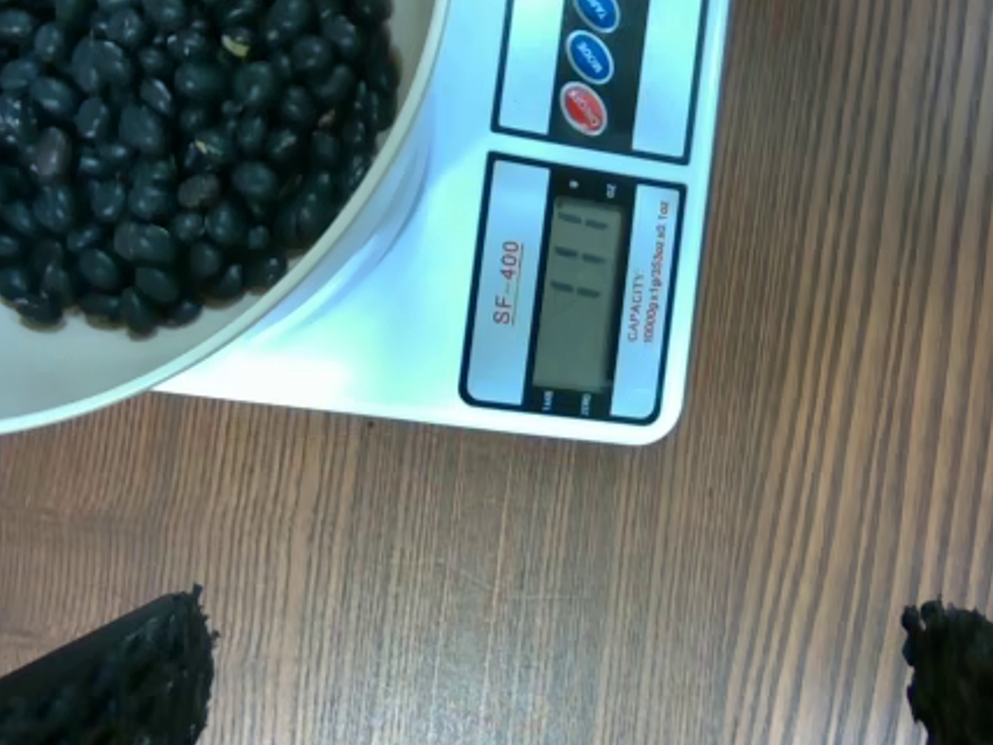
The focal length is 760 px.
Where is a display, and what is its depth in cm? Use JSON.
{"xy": [577, 278], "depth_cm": 20.5}
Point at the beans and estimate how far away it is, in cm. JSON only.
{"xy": [115, 112], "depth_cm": 16.5}
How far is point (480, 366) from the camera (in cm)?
20.1
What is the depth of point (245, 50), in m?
0.17
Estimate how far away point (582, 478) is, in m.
0.22
